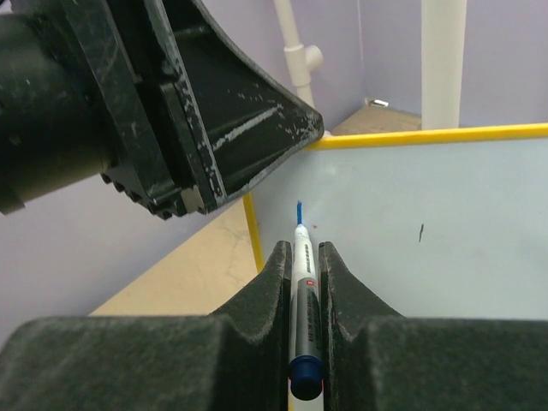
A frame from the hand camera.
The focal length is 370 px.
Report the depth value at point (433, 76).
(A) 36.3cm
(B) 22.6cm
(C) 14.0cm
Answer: (B)
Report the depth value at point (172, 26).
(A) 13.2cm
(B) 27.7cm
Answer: (A)
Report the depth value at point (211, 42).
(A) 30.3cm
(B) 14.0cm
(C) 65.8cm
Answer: (B)
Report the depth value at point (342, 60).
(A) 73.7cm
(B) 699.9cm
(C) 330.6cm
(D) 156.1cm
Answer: (A)
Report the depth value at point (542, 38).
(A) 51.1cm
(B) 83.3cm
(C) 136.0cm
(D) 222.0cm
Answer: (A)
